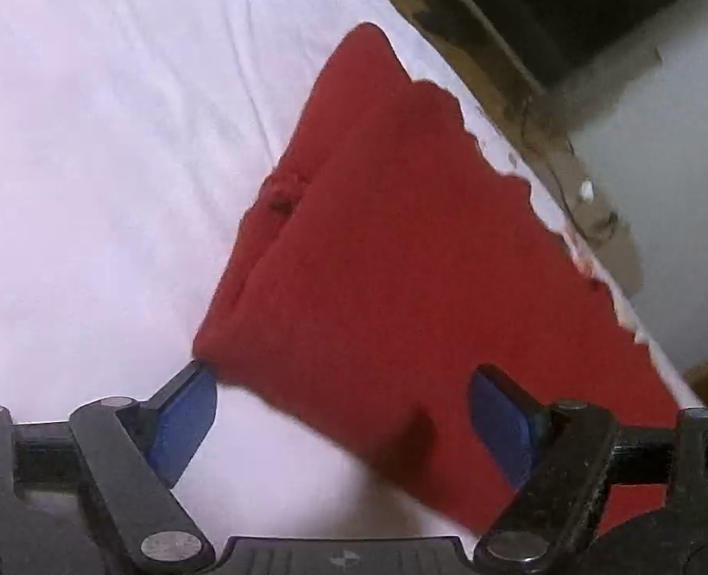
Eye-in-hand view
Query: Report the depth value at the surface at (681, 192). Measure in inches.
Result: roughly 45in
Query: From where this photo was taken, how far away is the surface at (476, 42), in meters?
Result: roughly 0.84m
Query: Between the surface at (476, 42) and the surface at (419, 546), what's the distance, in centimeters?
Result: roughly 89cm
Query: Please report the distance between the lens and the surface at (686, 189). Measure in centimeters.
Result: roughly 113cm
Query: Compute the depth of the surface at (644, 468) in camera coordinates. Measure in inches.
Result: roughly 3in
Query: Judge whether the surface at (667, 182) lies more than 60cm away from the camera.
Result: yes
